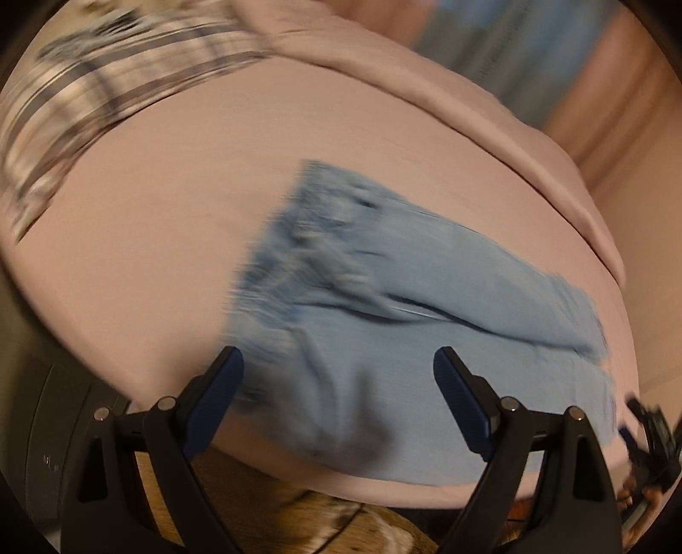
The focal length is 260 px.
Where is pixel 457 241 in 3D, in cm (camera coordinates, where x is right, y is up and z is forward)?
(12.8, 4.5, 26.6)

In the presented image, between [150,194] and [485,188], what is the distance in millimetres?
489

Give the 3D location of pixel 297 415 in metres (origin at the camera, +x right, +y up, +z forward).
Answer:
(-0.025, -0.080, 0.143)

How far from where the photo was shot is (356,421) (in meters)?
0.15

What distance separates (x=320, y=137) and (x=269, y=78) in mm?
280

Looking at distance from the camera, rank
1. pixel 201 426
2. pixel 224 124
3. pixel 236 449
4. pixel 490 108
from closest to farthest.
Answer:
pixel 201 426, pixel 236 449, pixel 224 124, pixel 490 108

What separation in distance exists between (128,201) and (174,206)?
2.19 inches

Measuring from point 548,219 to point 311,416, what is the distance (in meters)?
0.63

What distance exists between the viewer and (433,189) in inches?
12.68

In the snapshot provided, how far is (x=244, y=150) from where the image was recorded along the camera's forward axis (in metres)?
0.26

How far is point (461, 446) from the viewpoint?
15.3 centimetres

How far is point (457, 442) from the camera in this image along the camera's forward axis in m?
0.15

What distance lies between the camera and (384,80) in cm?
52.1

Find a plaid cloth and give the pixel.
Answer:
[98, 98]

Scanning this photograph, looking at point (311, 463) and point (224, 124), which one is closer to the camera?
point (311, 463)

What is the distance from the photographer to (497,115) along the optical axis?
2.190 ft

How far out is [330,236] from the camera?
0.18 m

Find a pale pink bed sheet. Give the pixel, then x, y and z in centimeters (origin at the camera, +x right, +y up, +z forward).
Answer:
(149, 239), at (-15.8, 3.6, 17.5)

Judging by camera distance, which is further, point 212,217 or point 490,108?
point 490,108
